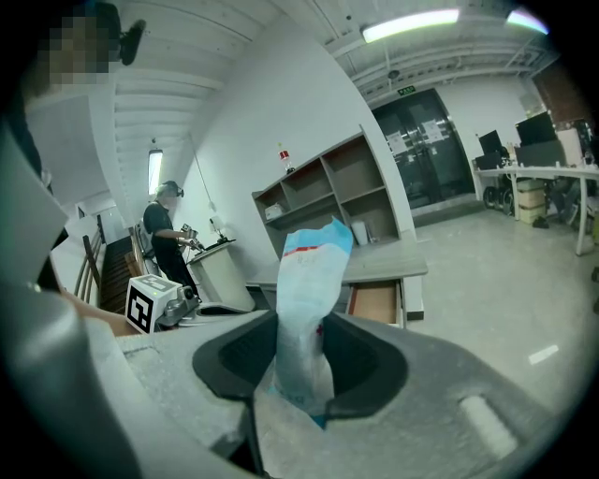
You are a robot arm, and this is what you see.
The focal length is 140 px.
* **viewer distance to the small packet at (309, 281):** 9.1 cm
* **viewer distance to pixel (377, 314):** 46.2 cm
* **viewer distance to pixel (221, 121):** 114.4 cm
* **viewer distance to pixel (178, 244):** 118.7 cm
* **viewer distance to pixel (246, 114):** 96.9 cm
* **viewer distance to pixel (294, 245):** 10.2 cm
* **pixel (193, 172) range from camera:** 174.8 cm
